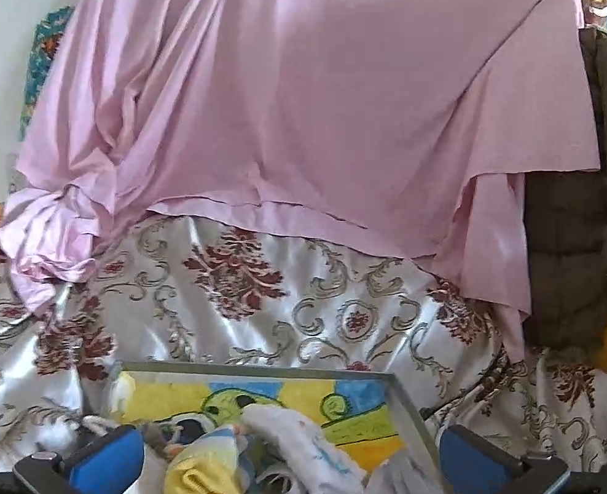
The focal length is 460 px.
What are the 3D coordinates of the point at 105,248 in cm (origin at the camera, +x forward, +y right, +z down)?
(74.9, -34.2, -0.6)

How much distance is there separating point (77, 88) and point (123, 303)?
65.3cm

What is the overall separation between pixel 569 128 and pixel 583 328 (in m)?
0.367

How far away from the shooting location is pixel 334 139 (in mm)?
1015

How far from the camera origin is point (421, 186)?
1026 mm

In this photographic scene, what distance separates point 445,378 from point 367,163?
0.558 meters

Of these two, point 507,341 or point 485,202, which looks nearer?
point 507,341

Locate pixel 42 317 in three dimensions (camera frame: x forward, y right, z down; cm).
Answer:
(51.4, -33.2, 7.9)

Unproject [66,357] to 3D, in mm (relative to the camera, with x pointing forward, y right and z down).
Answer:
(470, -275, 120)

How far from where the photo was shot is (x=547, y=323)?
74.7 cm

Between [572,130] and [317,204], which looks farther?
[317,204]

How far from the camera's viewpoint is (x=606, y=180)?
27.33 inches

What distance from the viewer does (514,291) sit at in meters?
0.753

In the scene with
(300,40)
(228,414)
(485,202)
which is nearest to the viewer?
(228,414)

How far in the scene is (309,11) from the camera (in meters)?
1.001

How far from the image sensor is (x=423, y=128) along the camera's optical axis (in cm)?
102.8

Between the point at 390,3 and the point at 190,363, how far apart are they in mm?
965

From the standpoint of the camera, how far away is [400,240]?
1011 mm

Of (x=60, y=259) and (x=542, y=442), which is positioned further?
(x=60, y=259)

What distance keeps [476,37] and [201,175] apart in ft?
2.455

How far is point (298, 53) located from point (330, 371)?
2.435 feet

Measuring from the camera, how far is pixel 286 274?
2.317ft

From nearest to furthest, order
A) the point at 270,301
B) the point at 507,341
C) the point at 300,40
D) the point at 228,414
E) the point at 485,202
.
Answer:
the point at 228,414
the point at 270,301
the point at 507,341
the point at 485,202
the point at 300,40
